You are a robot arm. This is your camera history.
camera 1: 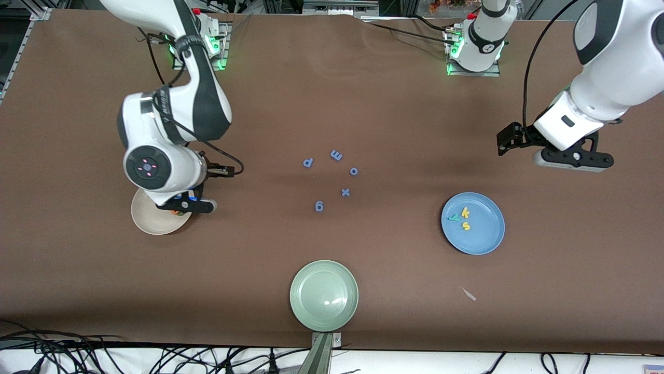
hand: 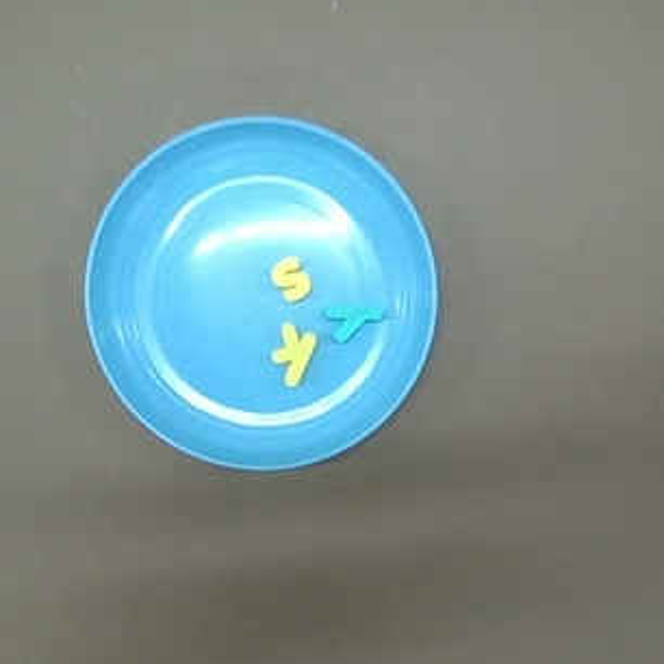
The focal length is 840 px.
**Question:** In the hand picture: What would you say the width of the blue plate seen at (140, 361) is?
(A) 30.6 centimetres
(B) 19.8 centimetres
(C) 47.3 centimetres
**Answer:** B

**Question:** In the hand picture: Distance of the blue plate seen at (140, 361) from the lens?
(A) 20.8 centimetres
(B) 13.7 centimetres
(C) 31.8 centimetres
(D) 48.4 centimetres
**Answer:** D

